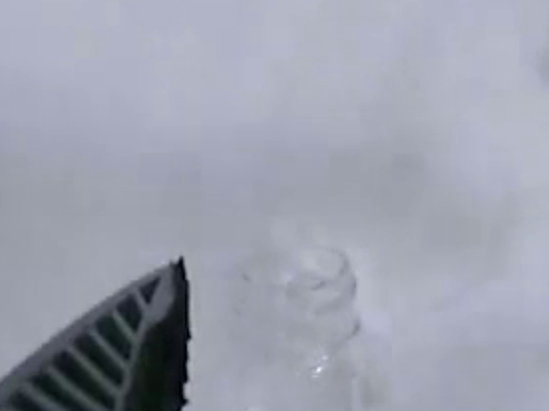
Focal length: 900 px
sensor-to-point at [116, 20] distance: 0.149 meters
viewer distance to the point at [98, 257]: 0.166 meters
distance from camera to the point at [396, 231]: 0.161 meters
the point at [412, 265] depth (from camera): 0.164 meters
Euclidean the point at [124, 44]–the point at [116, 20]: 0.004 meters
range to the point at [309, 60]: 0.150 meters
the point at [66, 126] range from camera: 0.157 meters
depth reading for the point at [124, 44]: 0.151 meters
